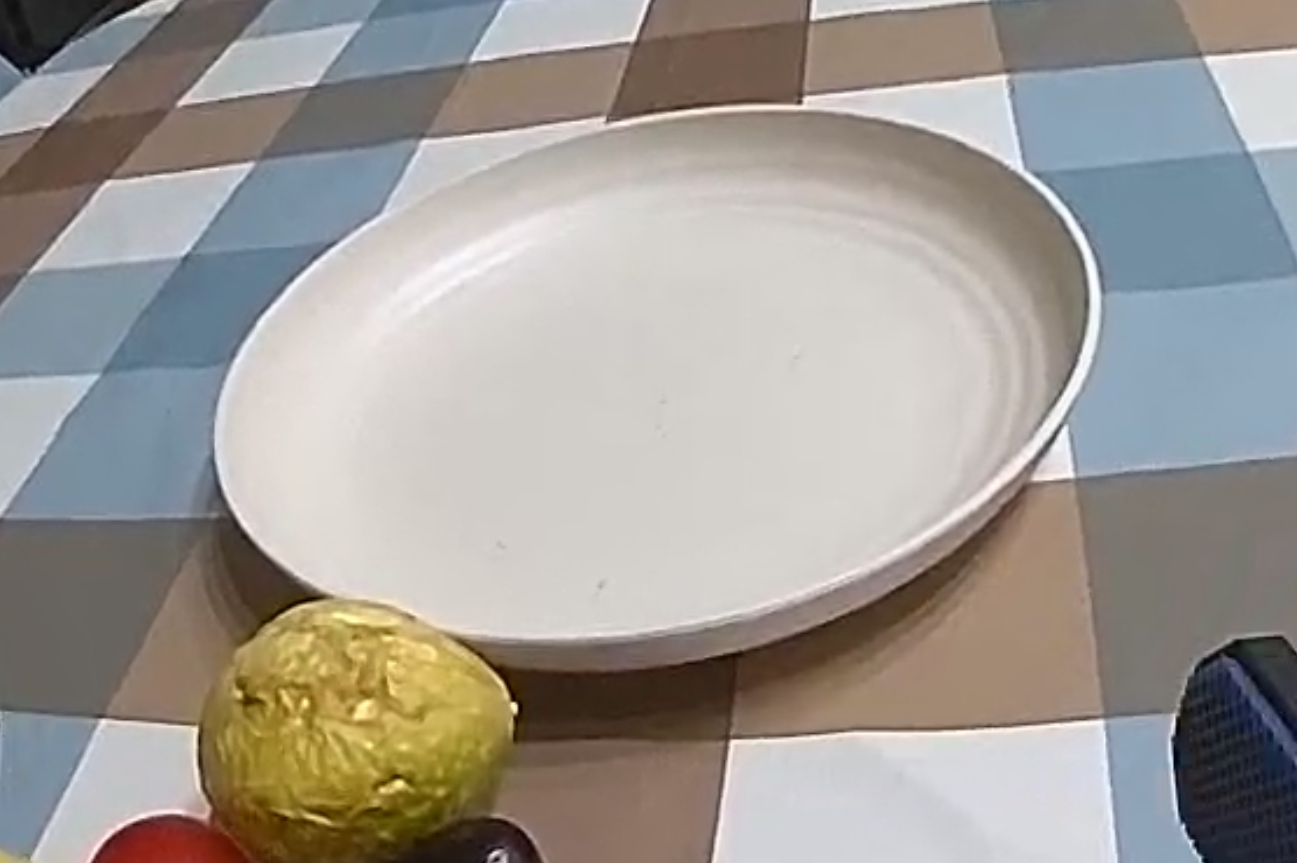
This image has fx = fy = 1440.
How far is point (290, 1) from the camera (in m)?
0.709
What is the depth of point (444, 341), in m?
0.387
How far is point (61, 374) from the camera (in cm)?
43.1
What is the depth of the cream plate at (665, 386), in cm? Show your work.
Actual size ≈ 20.6 cm
Edges: (242, 525), (1089, 258)
Size in the image = √((1089 − 242)² + (525 − 258)²) = 888 px
Depth = focal length × actual size / size in the image = 1440 × 20.6 / 888 = 33.4 cm
